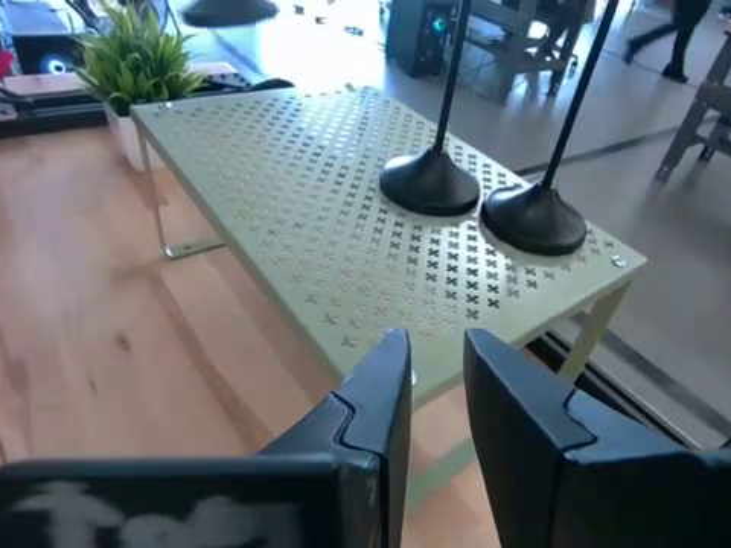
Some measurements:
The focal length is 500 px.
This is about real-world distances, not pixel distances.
1. Now find how far point <306, 219> is from point <287, 157>. No need to be exact.
8 centimetres.
2. Now find how far point <679, 407> is from point <358, 197>. No need to be exact.
157 centimetres.
3. Now find how far point <523, 466> is from point <241, 41>. No need to be exact.
411 centimetres.
4. How far away from the viewer does point <287, 157> sit? No need to be exact.
35 centimetres.
5. Please identify which of point <486, 384> and point <358, 197> is nearest the camera.
Point <486, 384>.
